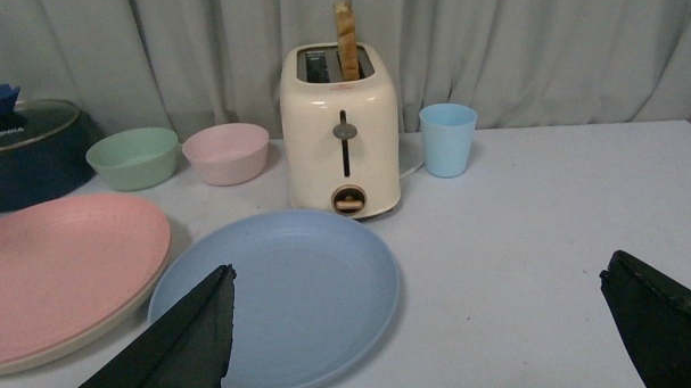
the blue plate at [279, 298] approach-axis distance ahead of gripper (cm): 23.5
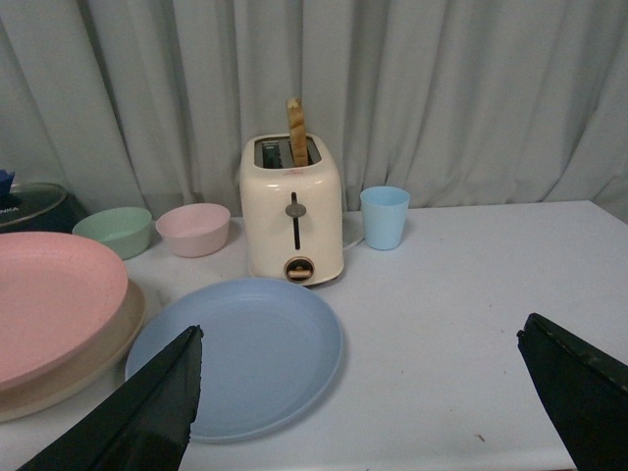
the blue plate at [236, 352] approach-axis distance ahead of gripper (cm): 23.8
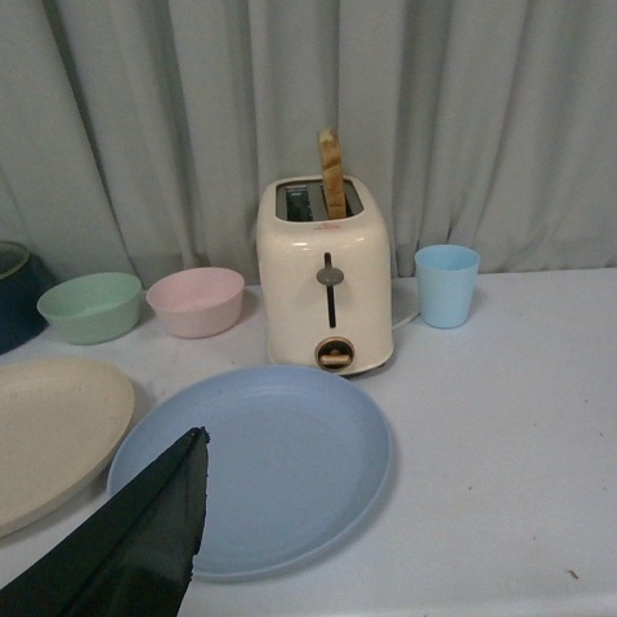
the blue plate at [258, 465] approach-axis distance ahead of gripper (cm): 23.5
